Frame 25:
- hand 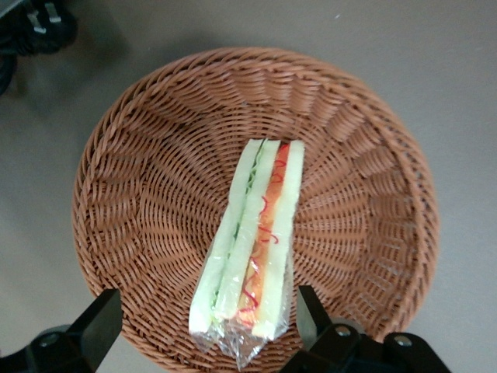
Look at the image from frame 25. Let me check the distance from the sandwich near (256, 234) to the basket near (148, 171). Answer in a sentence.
The 3D distance between the sandwich near (256, 234) and the basket near (148, 171) comes to 0.137 metres.
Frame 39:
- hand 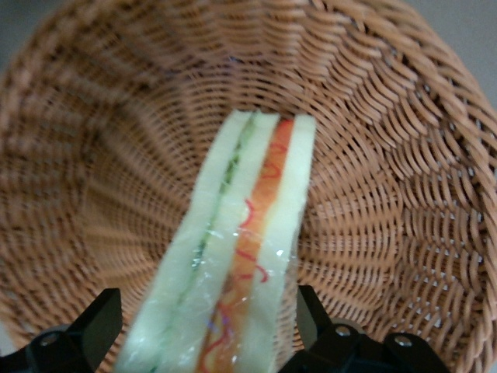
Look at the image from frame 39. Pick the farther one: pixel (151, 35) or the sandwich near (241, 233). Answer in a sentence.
Looking at pixel (151, 35) and the sandwich near (241, 233), the one further back is pixel (151, 35).
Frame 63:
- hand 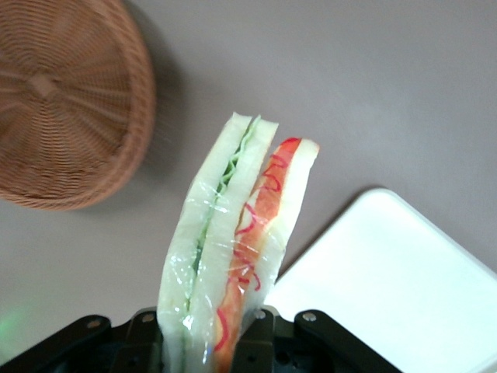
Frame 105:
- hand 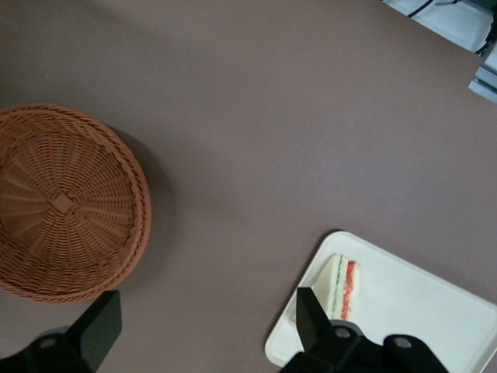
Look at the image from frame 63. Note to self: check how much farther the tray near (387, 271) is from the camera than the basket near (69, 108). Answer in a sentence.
The distance from the camera to the tray near (387, 271) minus the distance to the basket near (69, 108) comes out to 0.060 metres.
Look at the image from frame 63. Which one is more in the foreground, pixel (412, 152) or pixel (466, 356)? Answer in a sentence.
Between pixel (466, 356) and pixel (412, 152), the nearer to the camera turns out to be pixel (412, 152).
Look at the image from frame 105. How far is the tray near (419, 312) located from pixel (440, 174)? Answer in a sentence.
The vector from the tray near (419, 312) to pixel (440, 174) has a length of 0.242 metres.
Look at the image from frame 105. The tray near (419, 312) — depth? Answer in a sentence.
The camera is separated from the tray near (419, 312) by 0.525 metres.
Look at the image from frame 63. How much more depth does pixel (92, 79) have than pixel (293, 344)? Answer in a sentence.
From the camera, pixel (92, 79) is more distant than pixel (293, 344) by 0.251 metres.
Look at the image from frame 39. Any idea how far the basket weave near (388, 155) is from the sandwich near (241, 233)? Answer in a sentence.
Between the basket weave near (388, 155) and the sandwich near (241, 233), the distance is 0.105 metres.
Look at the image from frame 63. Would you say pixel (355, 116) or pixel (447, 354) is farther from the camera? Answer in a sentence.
Seen from the camera, of pixel (355, 116) and pixel (447, 354) the further one is pixel (447, 354).
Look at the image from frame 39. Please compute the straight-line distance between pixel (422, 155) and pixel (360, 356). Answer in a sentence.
The actual distance between pixel (422, 155) and pixel (360, 356) is close to 0.106 metres.
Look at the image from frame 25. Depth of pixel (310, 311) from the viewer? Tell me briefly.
The distance from the camera to pixel (310, 311) is 0.122 metres.
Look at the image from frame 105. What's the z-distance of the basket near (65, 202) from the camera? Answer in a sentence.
In camera coordinates, the basket near (65, 202) has a depth of 0.468 metres.
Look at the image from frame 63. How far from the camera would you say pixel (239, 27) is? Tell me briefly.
The z-distance from the camera to pixel (239, 27) is 0.342 metres.
